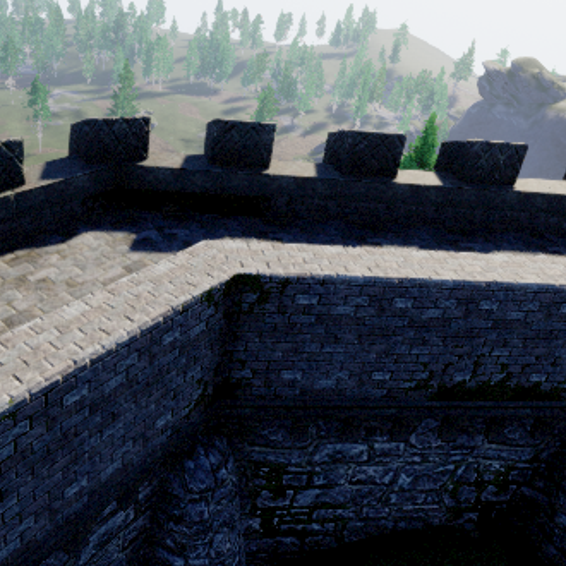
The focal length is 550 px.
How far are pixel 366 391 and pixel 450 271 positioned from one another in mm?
2530

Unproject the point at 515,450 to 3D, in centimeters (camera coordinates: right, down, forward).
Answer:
(470, 332, 1251)

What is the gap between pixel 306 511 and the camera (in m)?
12.4

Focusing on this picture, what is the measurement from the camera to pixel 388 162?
40.9 feet

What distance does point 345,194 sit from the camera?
12360mm

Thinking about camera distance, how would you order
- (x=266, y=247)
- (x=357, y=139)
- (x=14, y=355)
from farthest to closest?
1. (x=357, y=139)
2. (x=266, y=247)
3. (x=14, y=355)

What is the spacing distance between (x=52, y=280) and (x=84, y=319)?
9.01 feet

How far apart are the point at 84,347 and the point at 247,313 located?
293 cm

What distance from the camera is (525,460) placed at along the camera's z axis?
1276 centimetres

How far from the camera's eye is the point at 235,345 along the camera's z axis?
8.93 metres

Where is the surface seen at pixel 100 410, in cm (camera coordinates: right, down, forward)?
(-225, 152, 678)

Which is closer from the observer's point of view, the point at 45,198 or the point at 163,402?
the point at 163,402

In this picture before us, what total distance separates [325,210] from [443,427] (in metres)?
4.97

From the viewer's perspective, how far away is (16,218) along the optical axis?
9.34m

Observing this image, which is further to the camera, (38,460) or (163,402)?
(163,402)

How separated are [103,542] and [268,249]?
212 inches

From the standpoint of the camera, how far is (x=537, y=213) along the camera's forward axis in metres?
13.7

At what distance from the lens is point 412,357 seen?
32.2ft

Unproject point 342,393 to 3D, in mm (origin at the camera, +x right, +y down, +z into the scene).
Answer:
(956, 1821, 9962)

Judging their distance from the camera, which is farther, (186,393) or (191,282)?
(186,393)

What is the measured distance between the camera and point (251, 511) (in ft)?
39.5

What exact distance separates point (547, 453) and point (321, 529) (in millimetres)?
5012

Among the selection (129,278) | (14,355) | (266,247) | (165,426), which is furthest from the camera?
(266,247)
